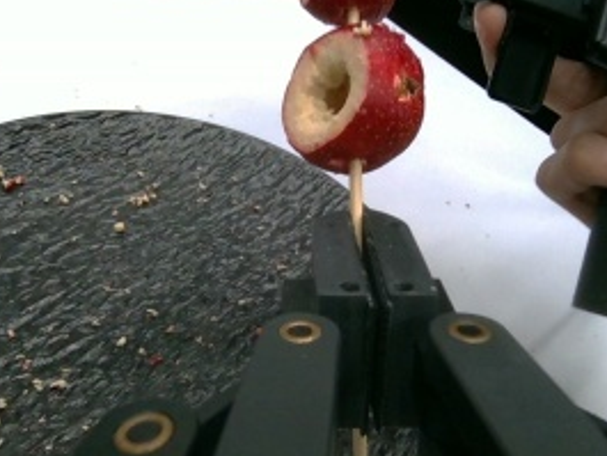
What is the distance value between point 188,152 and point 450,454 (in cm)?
19.8

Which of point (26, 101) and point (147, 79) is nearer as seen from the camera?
point (26, 101)

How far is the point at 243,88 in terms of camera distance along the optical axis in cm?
33.6

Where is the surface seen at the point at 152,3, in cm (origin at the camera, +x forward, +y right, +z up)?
(38.8, -11.9, 17.6)

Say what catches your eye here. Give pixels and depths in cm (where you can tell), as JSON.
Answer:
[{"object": "cored red fruit", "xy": [353, 97], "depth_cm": 8.2}, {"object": "thin wooden skewer", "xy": [353, 195]}]

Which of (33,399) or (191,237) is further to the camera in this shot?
(191,237)

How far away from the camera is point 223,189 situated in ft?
0.765

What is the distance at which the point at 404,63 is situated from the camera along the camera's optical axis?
8.3 cm

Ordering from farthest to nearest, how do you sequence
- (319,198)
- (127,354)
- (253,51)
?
(253,51) > (319,198) > (127,354)

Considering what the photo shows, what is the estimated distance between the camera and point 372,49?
0.082 metres

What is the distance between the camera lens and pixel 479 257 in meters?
0.282

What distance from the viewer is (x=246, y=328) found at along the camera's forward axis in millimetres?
187

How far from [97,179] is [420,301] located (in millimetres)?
174

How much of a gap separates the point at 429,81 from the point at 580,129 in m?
0.331

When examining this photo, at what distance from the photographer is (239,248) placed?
8.41 inches

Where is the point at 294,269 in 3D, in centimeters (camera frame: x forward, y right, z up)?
(21.4, -0.4, -1.8)

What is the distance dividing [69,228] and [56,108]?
0.326ft

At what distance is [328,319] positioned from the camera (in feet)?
0.232
